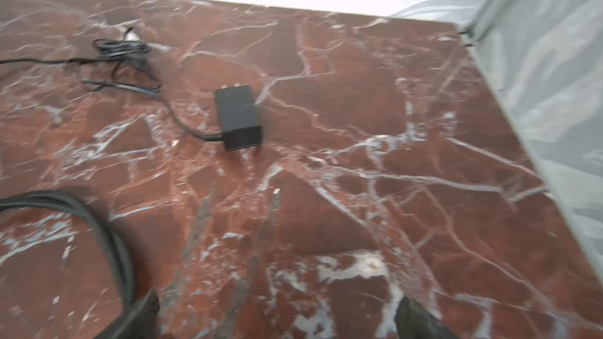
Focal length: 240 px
### If you're looking at the black power adapter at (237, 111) in the image and want to look at the black power lead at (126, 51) next, which way do you shift your gaze, right or left?
Left.

### After a horizontal flip of the picture, would the black power lead sit further to the left or right than the black power adapter?
Right.

### When a scanner sweeps this picture from top to bottom, does it reach the black power lead later than the black power adapter?
No.

